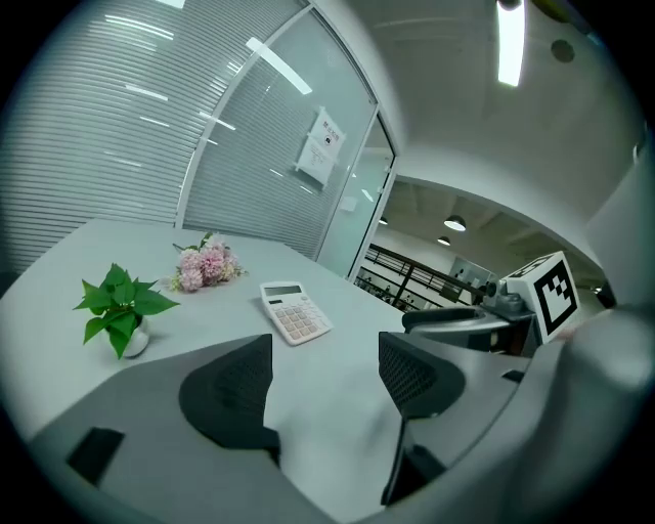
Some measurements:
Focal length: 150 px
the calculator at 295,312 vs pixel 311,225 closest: the calculator at 295,312
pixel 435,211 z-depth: 363 cm
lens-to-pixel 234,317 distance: 25 cm
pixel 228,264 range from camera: 34 cm
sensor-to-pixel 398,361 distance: 6 cm
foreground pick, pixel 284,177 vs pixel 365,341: pixel 365,341
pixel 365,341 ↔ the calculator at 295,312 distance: 17 cm
